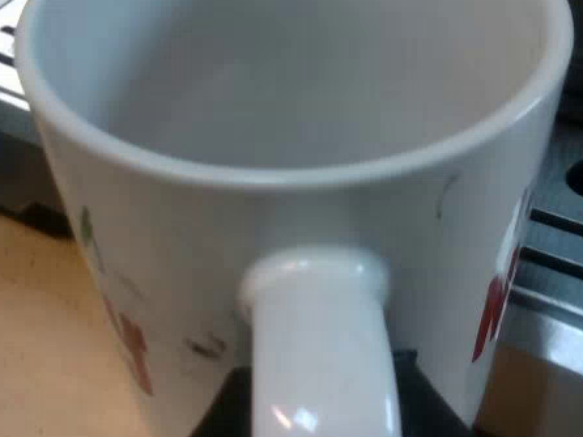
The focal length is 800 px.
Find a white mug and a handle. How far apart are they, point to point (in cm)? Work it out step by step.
White mug: pixel (294, 109), depth ≈ 17.8 cm
Handle: pixel (327, 425), depth ≈ 8.5 cm
Gap across the image ≈ 4.9 cm
Depth gap = 17.8 − 8.5 = 9.3 cm
Straight-line distance = √(gap across the image² + depth gap²) = √(4.9² + 9.3²) = 10.5 cm
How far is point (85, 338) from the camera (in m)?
0.285
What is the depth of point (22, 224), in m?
0.322
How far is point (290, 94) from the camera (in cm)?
17.6
